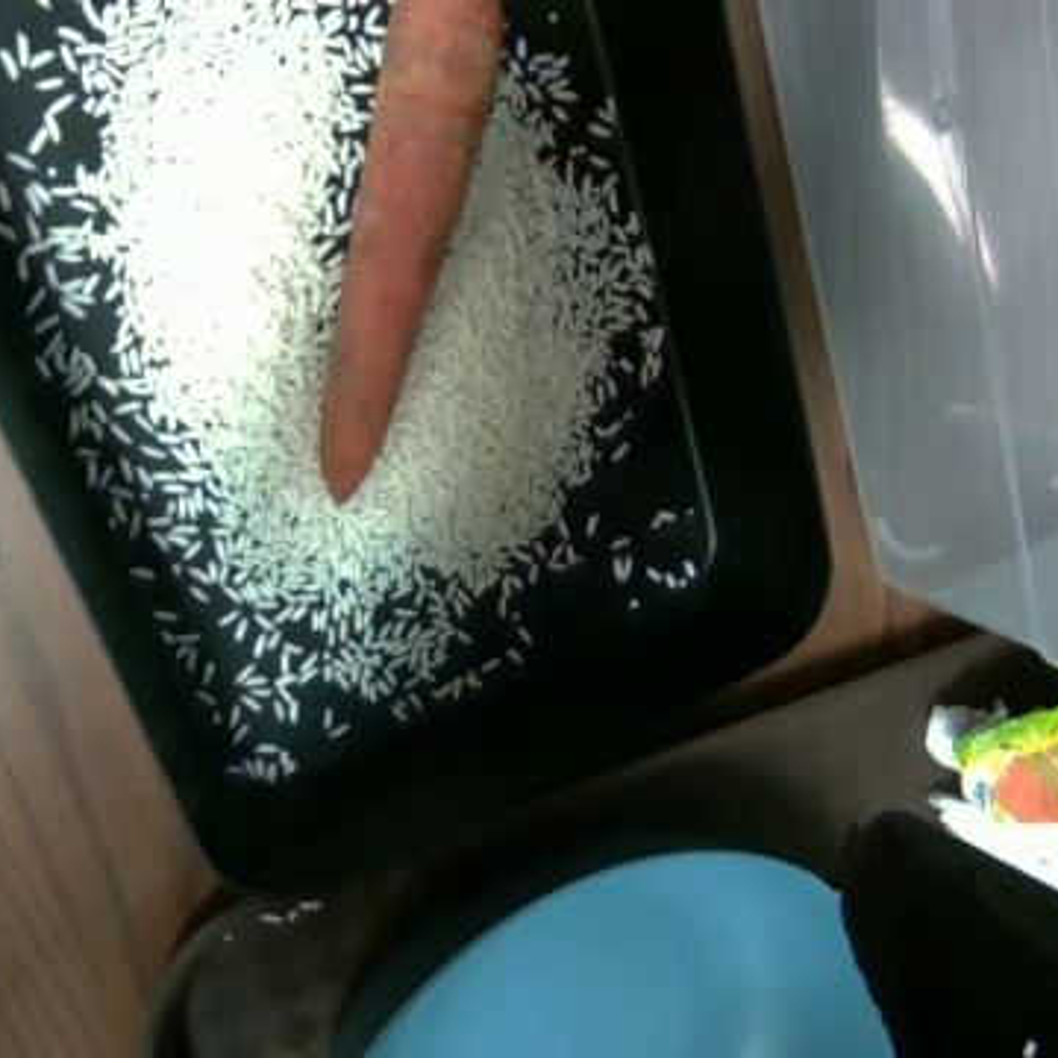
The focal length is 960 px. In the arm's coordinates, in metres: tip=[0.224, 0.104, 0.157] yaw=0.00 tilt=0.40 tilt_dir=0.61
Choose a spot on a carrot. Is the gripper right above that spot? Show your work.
Carrot: pixel (436, 83)
Going straight down, the gripper lands at: (184, 518)
Gap right in the picture ≈ 0.056 m
Gap up in the picture ≈ 0.103 m
Picture right, in the arm's axes = (cos(yaw), sin(yaw)) = (cos(0.00), sin(0.00)) = (1.000, 0.000)
Picture up, in the arm's axes = (-sin(yaw), cos(yaw)) = (0.000, 1.000)
Move = gap right × picture right + gap up × picture up = 0.056 × (1.000, 0.000) + 0.103 × (0.000, 1.000) = (0.056, 0.103) m
Goal = tip + move = (0.224, 0.104) + (0.056, 0.103) = (0.280, 0.207) m
Length of the move = √(0.056² + 0.103²) = 0.117 m
Lined up (within 0.02 m)? 0.117 ≥ 0.02, so no
